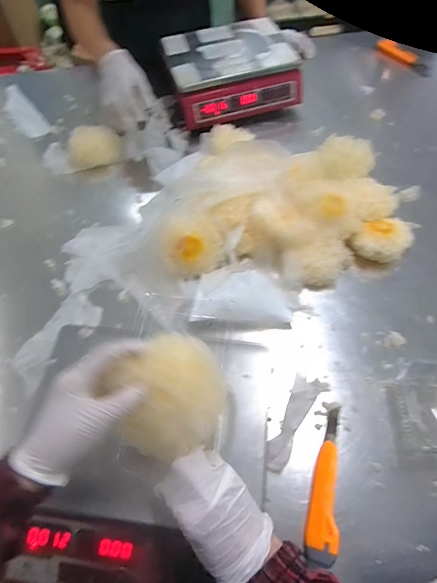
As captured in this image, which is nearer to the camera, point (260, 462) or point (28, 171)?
point (260, 462)

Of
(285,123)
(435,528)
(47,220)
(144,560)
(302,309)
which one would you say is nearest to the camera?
(144,560)

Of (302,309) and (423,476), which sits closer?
(423,476)

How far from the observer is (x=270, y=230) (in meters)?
0.65

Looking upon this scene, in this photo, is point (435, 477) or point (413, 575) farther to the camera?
point (435, 477)

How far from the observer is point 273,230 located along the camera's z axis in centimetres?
65.1

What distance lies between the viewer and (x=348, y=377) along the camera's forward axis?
58.3cm

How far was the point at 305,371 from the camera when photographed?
1.928 ft

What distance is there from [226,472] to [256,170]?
0.52 meters

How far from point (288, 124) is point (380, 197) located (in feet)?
1.10

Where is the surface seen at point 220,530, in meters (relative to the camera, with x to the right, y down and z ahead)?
(0.002, 0.200, 0.307)

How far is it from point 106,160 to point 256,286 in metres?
0.49

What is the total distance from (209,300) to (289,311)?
13.6cm

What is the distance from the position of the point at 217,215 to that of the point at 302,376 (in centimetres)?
30.9

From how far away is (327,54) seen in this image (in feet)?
3.48

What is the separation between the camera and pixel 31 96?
39.36 inches

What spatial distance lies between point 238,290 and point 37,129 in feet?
2.37

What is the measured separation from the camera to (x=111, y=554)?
0.42 m

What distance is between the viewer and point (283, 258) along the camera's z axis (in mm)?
663

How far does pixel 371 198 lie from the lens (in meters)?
0.71

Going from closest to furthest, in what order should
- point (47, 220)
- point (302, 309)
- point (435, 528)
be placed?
point (435, 528) < point (302, 309) < point (47, 220)

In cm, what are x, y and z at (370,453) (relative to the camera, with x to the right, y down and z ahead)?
(21.7, 23.0, 52.2)

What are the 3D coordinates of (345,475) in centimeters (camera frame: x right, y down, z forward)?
(17.8, 25.6, 51.1)
